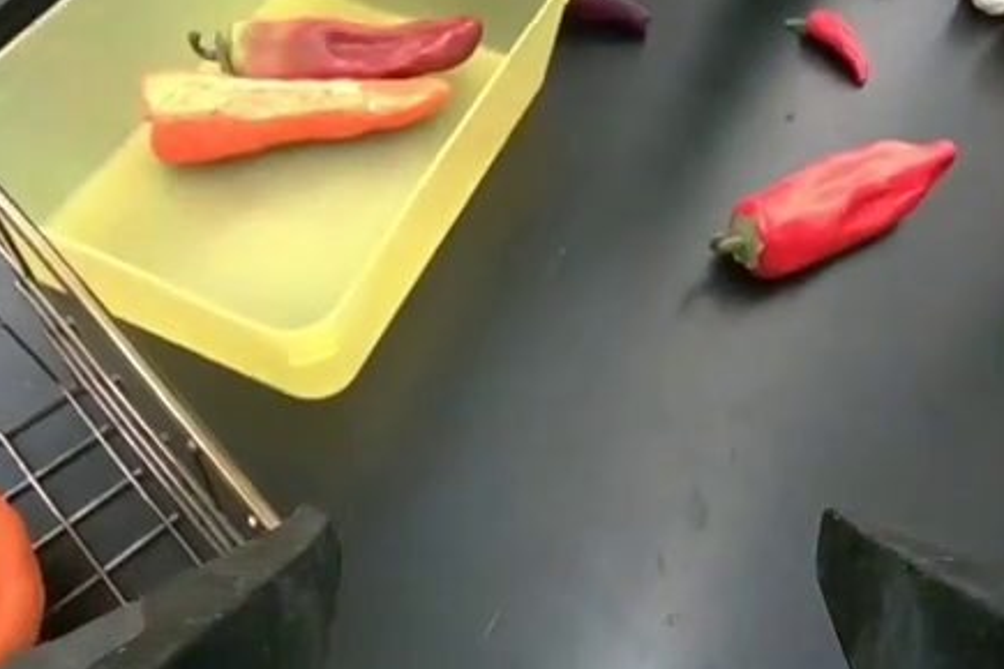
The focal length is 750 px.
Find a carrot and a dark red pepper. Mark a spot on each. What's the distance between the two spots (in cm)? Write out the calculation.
Carrot: at (220, 116), depth ≈ 34.3 cm
Dark red pepper: at (841, 201), depth ≈ 34.5 cm
Gap across the image ≈ 29.0 cm
Depth gap = 34.5 - 34.3 = 0.2 cm
Distance = √(gap across the image² + depth gap²) = √(29.0² + 0.2²) = 29.0 cm
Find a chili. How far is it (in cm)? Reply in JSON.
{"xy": [825, 28], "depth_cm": 43.1}
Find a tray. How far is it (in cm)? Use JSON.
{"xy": [257, 259], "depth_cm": 34.4}
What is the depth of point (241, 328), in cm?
26.2
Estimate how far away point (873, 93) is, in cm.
42.3
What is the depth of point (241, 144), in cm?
35.3
